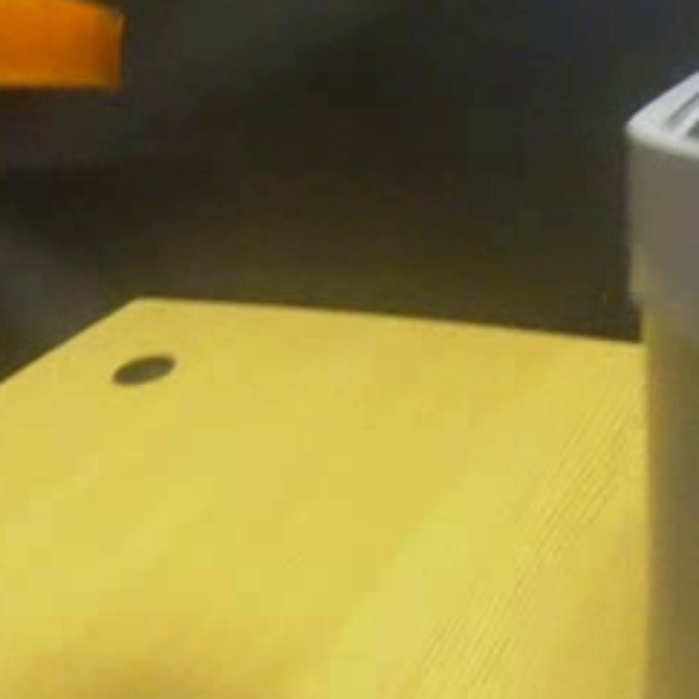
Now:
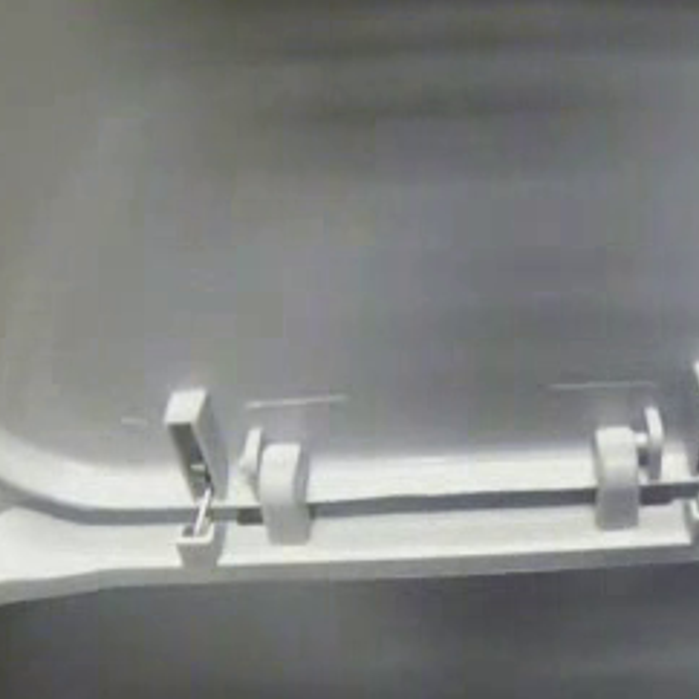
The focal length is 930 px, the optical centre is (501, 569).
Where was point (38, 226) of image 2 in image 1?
out of view
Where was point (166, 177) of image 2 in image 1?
out of view
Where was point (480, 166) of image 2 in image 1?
out of view
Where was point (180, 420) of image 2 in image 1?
out of view
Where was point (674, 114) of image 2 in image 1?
out of view
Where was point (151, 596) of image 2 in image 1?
out of view
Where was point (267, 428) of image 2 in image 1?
out of view
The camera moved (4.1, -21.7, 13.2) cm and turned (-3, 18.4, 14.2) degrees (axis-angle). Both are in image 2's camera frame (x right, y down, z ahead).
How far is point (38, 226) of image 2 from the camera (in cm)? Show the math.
Match in image 1: out of view, so can't triangulate
Depth by eye ≈ 11.3 cm
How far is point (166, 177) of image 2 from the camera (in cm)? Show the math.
Match in image 1: out of view, so can't triangulate
Depth by eye ≈ 11.0 cm
